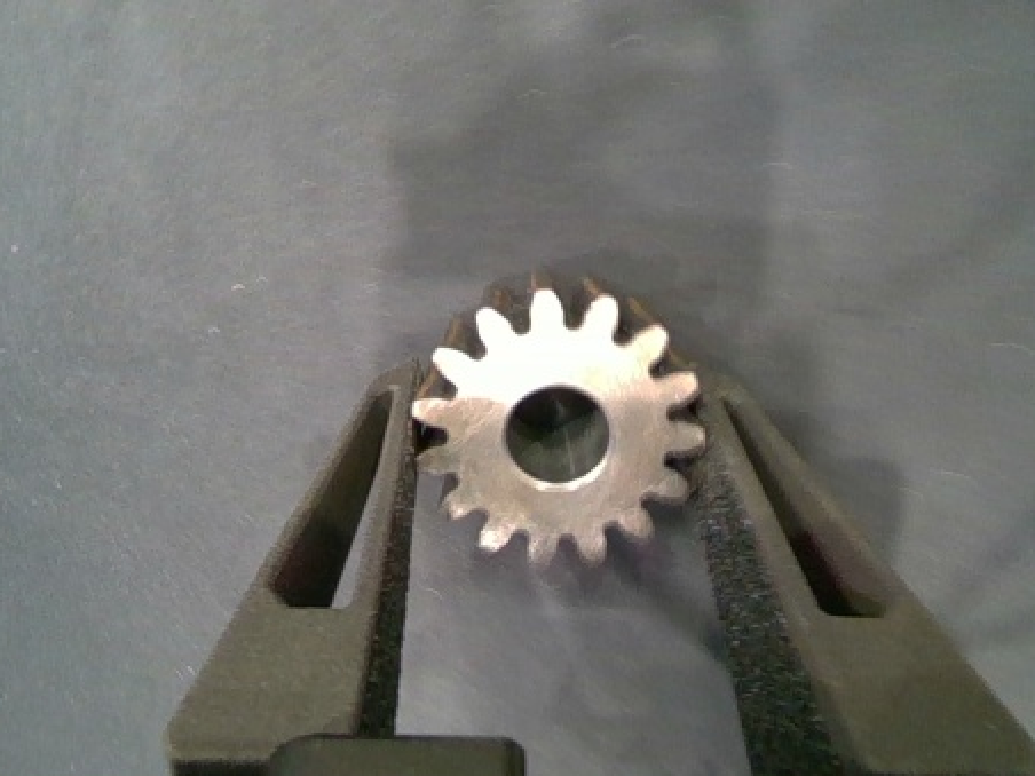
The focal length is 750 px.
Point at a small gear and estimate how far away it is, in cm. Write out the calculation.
Location: (557, 378)
Edges: (477, 509), (658, 327)
Size in the image = √((658 − 477)² + (509 − 327)²) = 257 px
True size ≈ 3.9 cm
Distance = focal length × true size ÷ size in the image = 750 × 3.9 ÷ 257 = 11.4 cm
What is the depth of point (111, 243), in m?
0.131
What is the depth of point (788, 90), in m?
0.116
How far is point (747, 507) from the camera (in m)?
0.091
